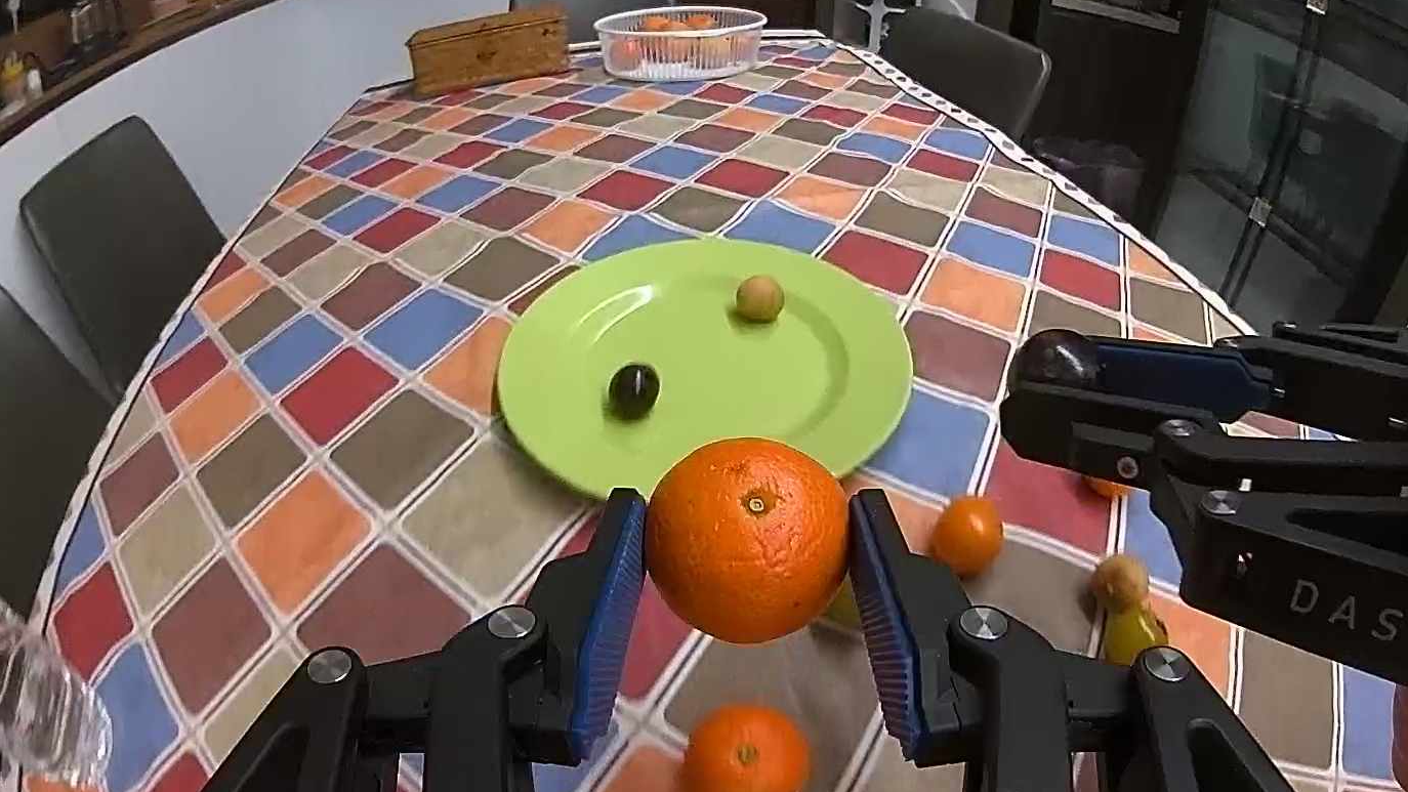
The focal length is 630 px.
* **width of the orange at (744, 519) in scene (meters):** 0.04
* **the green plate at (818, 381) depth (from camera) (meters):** 0.33
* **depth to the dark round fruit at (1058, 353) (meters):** 0.14
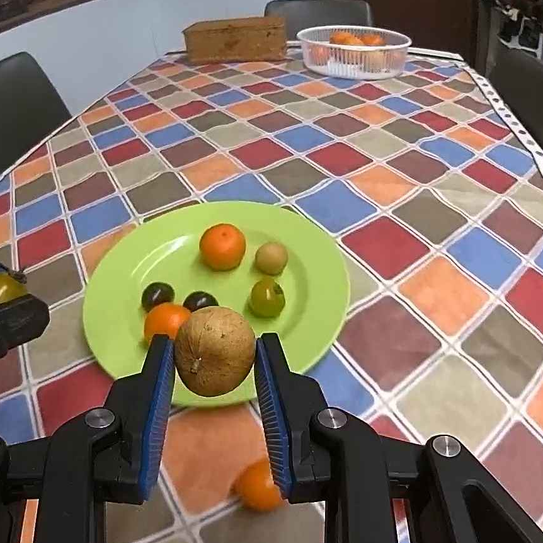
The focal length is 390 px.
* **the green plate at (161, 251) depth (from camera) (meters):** 0.37
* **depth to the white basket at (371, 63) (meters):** 0.68
